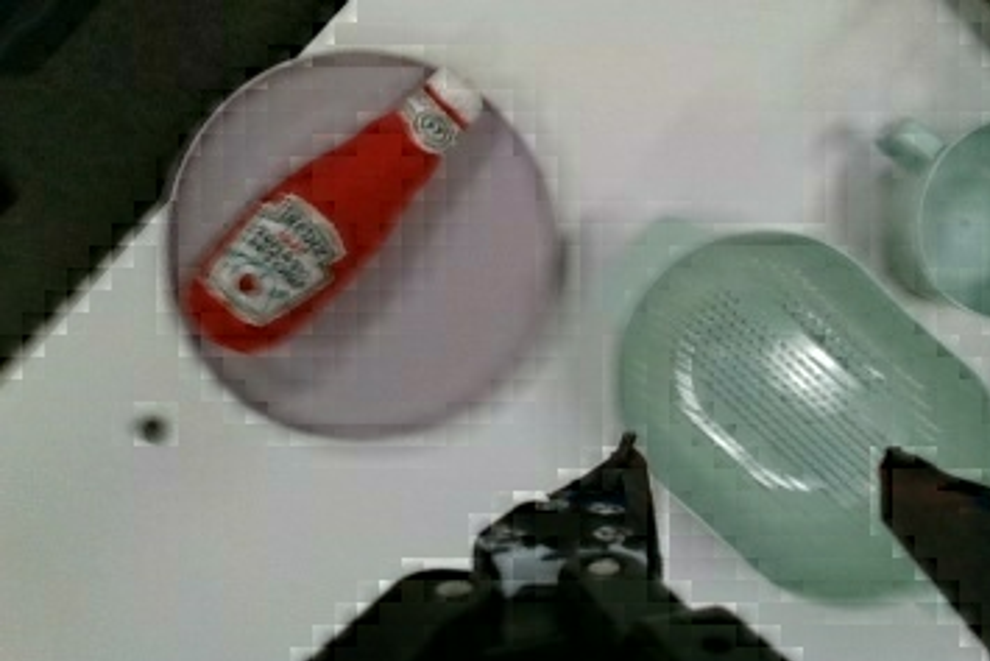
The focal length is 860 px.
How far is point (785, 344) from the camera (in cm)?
57.1
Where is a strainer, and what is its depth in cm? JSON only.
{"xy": [801, 405], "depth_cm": 57.0}
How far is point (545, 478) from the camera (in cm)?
57.3
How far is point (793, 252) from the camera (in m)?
0.556
